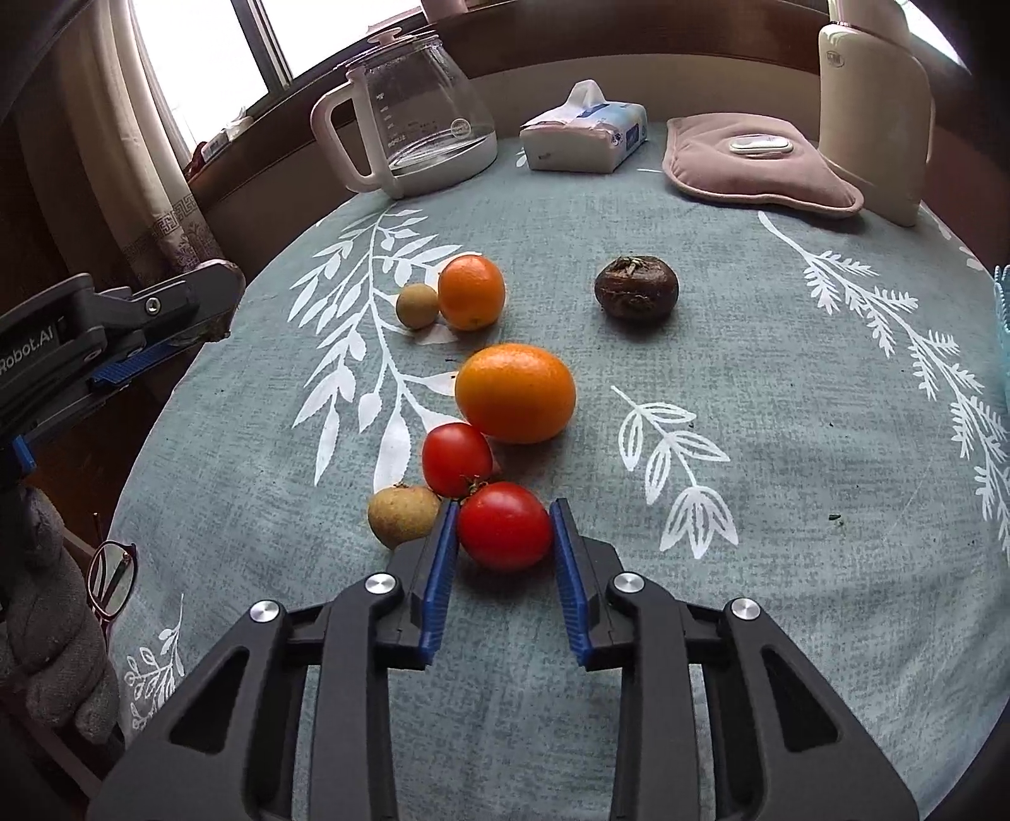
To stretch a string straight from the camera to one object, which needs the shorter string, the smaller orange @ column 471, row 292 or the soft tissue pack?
the smaller orange
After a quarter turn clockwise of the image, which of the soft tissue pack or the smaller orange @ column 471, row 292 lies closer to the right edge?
the soft tissue pack
